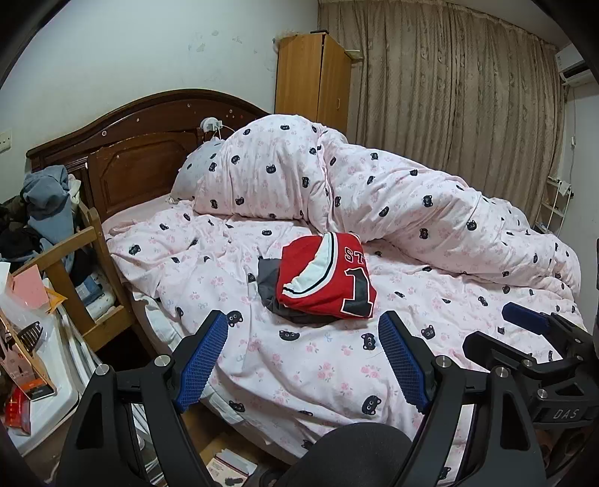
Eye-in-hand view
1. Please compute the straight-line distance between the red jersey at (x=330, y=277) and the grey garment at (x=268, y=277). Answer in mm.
Close to 122 millimetres.
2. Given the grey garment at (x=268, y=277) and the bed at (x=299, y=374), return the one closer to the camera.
The closer one is the bed.
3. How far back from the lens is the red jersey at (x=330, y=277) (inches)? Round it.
About 16 inches.
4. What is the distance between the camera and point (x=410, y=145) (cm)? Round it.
Estimated at 184 centimetres.
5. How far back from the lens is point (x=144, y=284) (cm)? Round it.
Close to 43 centimetres.
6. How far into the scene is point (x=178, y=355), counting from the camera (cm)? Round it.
Roughly 8 centimetres from the viewpoint.
